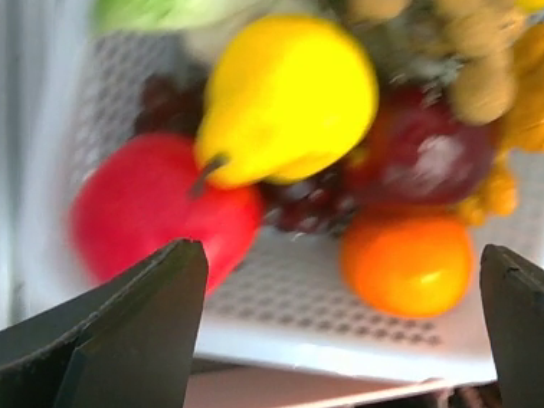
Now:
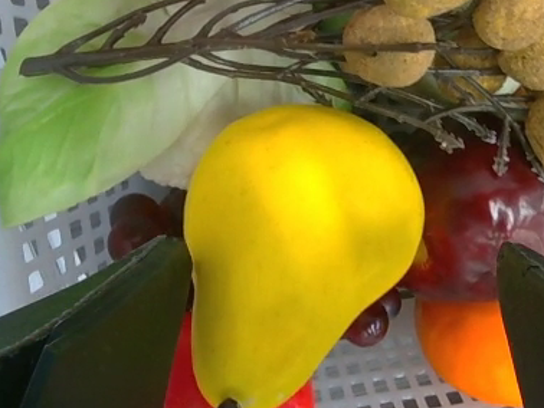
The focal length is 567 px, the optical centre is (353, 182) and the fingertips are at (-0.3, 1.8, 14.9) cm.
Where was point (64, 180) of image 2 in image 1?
[148, 12]
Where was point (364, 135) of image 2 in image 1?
[348, 45]
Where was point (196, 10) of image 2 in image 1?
out of view
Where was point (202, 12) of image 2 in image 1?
out of view
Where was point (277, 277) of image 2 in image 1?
[267, 105]
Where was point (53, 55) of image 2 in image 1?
out of view
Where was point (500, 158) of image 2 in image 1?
[430, 94]
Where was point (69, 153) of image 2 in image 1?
out of view
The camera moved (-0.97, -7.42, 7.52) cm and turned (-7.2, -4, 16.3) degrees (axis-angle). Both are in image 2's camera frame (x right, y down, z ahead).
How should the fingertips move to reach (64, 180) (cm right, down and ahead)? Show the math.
Same point in image 1: (148, 12)
Lens distortion: small
Corrected for the turn = (148, 12) rotated by (7.2, 4, -16.3) degrees = (134, -1)
Disparity in y = -1 - 180 = -181 px
Pixels from centre = -1 - 182 = -183 px
Depth = (focal length * move down - pixels from centre * move ahead) / disparity = (567 * (-7.42) - (-183) * 7.52) / (-181) = (-4207.14 - (-1376.16)) / (-181) = -2830.98 / (-181) = 15.6 cm
Right of the camera: about -8.1 cm
Down from the camera: about -0.1 cm
From the fingertips = (right, down, depth) - fingertips = (-8.1, -0.1, 15.6) - (-0.3, 1.8, 14.9) = (-7.8, -1.9, 0.7) cm
Between the fingers? no
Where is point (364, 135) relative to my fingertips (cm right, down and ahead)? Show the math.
Same point in image 1: (348, 45)
Lens distortion: small
Corrected for the turn = (348, 45) rotated by (7.2, 4, -16.3) degrees = (338, -31)
Disparity in y = -31 - 135 = -166 px
Pixels from centre = -31 - 182 = -213 px
Depth = (focal length * move down - pixels from centre * move ahead) / disparity = (567 * (-7.42) - (-213) * 7.52) / (-166) = (-4207.14 - (-1601.76)) / (-166) = -2605.38 / (-166) = 15.7 cm
Right of the camera = (x - centre x) * depth / focal length = (364 - 353) * 15.7 / 567 = 0.3 cm
Down from the camera = (y - centre y) * depth / focal length = (135 - 182) * 15.7 / 567 = -1.3 cm
From the fingertips = (right, down, depth) - fingertips = (0.3, -1.3, 15.7) - (-0.3, 1.8, 14.9) = (0.6, -3.1, 0.8) cm
Between the fingers? no
